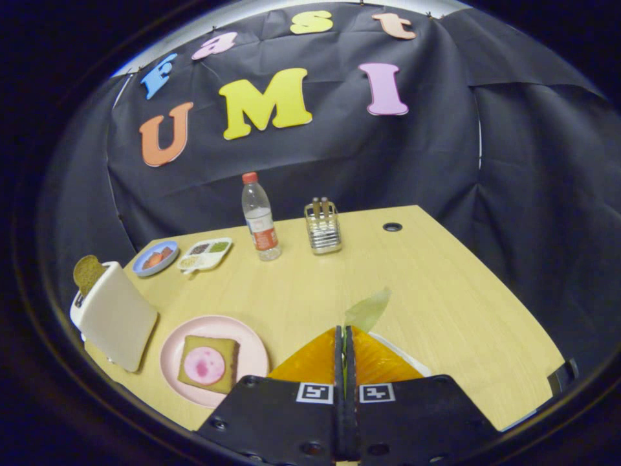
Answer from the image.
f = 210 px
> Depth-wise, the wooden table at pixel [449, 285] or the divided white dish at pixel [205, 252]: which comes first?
the wooden table
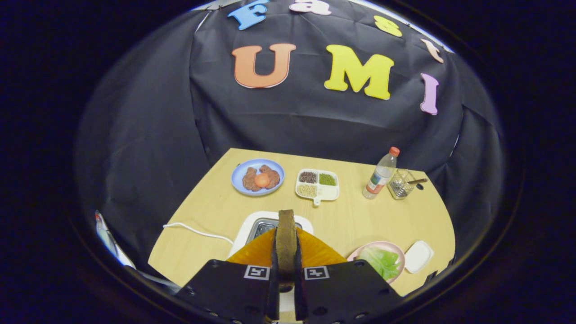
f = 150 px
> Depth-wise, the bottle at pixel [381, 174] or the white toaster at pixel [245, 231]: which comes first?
the white toaster
